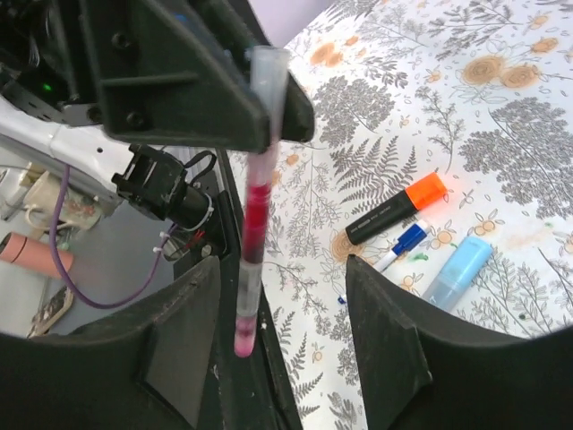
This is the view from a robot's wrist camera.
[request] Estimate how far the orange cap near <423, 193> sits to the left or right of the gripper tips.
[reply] From here, 0.130 m to the right.
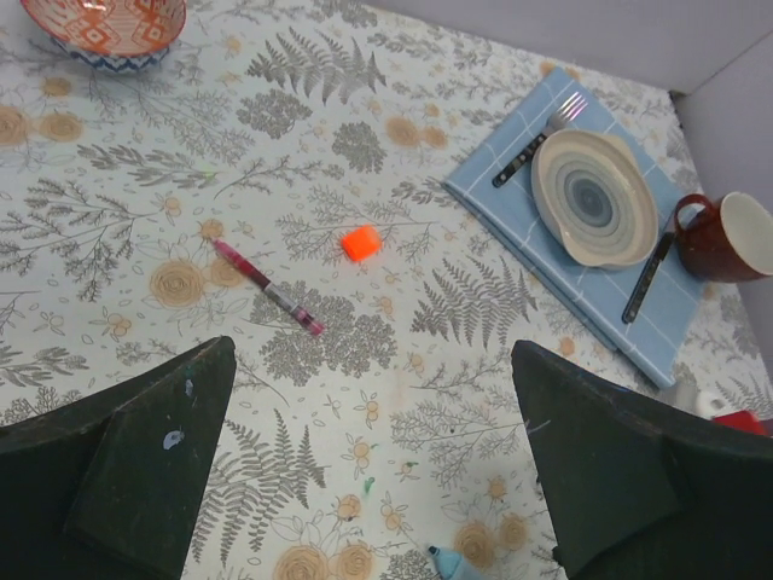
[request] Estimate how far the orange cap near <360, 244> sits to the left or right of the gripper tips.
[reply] From here, 0.015 m to the left.
